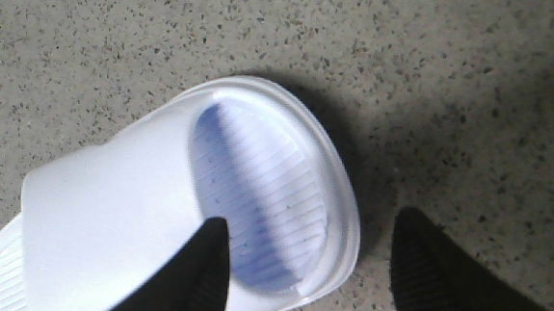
State the distance between the gripper fingertips and the slipper seen at (234, 150). Reply in plain English.
=> Distance from the fingertips to the slipper seen at (234, 150): 8.0 cm.
